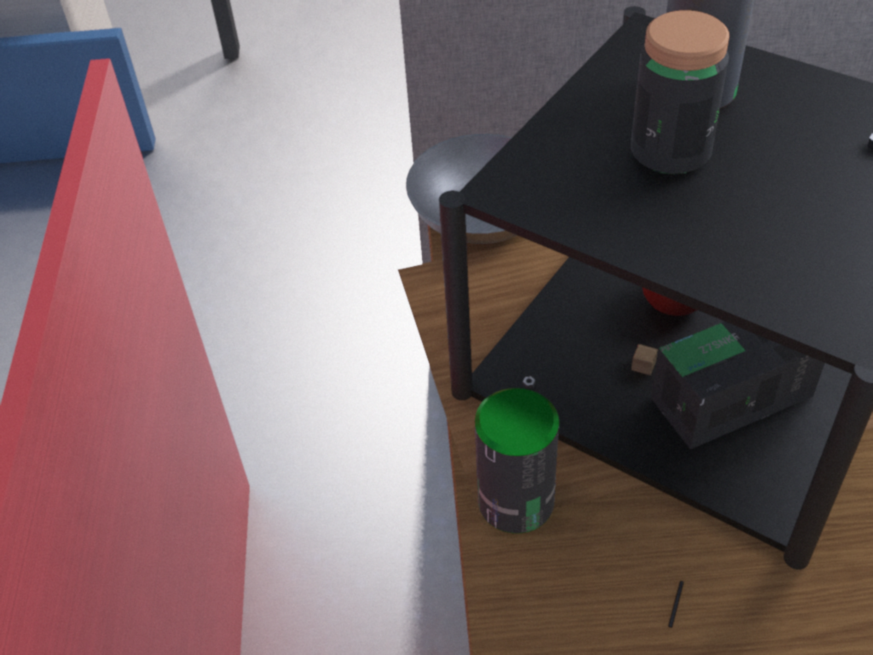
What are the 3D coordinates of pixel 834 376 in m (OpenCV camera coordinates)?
(0.369, 0.045, 0.976)

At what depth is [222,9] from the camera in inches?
94.33

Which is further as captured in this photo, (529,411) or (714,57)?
(529,411)

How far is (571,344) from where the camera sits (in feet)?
3.344

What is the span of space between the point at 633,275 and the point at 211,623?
0.821m

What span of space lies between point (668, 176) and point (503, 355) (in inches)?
10.47

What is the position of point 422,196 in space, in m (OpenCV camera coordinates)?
(-0.015, -0.143, 1.153)

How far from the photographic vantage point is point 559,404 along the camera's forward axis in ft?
3.185

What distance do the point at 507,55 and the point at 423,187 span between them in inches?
12.79

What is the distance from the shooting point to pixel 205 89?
2.418m

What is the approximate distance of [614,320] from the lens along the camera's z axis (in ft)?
3.403

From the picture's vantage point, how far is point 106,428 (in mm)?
970

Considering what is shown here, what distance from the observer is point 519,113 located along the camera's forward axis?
1459 mm

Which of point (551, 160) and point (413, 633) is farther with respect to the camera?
point (413, 633)

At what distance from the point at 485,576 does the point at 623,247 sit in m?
0.297

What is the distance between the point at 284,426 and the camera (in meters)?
1.755

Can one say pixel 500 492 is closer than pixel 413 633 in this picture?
Yes
